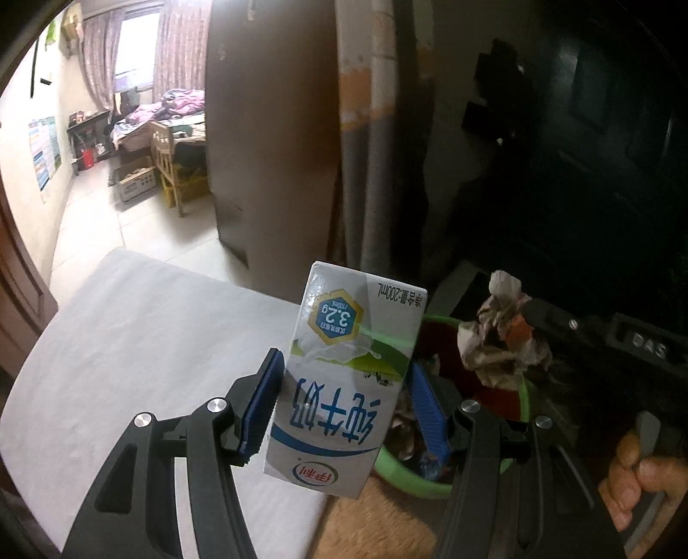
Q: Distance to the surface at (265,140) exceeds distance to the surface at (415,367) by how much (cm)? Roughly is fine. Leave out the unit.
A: 28
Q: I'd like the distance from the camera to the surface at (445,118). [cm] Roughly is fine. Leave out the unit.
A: 43
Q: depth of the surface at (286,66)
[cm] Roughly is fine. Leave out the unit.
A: 26
